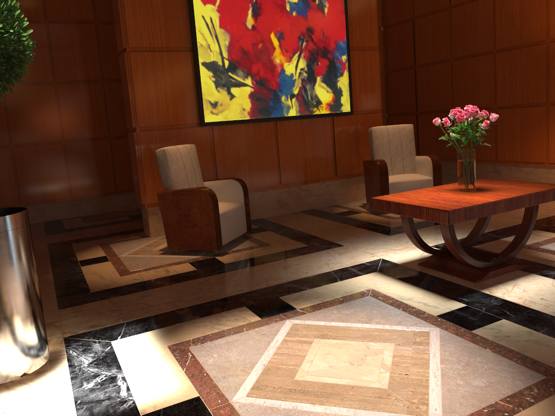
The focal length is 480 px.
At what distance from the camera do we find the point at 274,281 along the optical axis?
3410 mm

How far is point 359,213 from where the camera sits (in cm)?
551

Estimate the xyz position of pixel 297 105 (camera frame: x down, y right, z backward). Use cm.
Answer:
(-99, 23, -567)

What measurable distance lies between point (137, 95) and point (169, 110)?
36 centimetres

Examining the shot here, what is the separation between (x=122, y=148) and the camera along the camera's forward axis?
6.98m

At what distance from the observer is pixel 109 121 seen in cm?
688

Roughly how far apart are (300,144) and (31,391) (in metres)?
4.16

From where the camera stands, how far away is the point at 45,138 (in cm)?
650

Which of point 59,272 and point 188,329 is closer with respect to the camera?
point 188,329

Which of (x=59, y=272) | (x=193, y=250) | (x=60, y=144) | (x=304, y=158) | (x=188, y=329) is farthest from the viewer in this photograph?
(x=60, y=144)

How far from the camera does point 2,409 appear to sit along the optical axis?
2.04 m

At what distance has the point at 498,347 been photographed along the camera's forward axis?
7.35 ft

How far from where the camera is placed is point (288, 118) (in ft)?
18.4

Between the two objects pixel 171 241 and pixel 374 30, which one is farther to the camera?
pixel 374 30

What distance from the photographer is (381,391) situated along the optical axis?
1956 millimetres

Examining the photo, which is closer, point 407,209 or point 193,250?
point 407,209

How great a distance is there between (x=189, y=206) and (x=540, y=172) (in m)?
4.99

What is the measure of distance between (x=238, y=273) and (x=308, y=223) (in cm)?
171

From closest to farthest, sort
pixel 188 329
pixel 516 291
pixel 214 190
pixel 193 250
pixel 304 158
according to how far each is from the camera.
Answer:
1. pixel 188 329
2. pixel 516 291
3. pixel 193 250
4. pixel 214 190
5. pixel 304 158

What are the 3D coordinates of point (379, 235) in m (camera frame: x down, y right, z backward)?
(0.43, 0.95, -4.47)

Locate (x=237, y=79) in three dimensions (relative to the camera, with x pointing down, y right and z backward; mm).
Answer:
(-1208, -445, -5299)

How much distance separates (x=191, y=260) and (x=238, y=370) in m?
2.00

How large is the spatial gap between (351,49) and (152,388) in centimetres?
496
